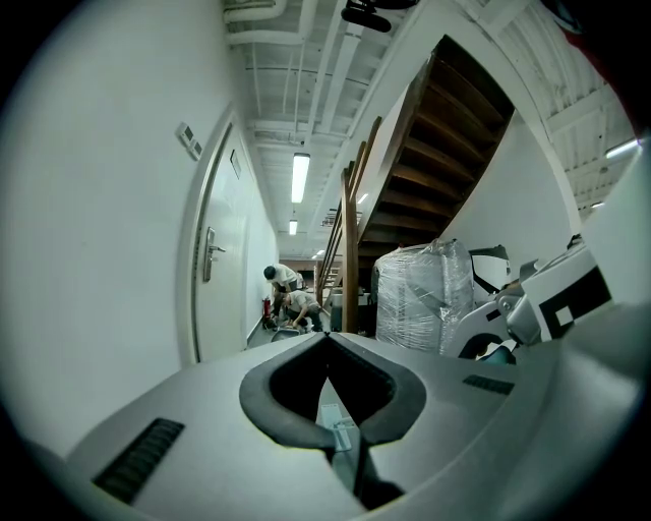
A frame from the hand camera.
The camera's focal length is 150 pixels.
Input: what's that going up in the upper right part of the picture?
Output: it's a staircase with dark brown steps.
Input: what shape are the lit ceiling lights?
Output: they're long, thin rectangles.
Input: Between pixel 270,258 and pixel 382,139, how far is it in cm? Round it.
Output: 376 centimeters
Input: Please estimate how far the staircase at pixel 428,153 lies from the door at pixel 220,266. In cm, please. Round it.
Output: 251 centimeters
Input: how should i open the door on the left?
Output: grip the metal lever handle and turn it, then gently push or pull the door.
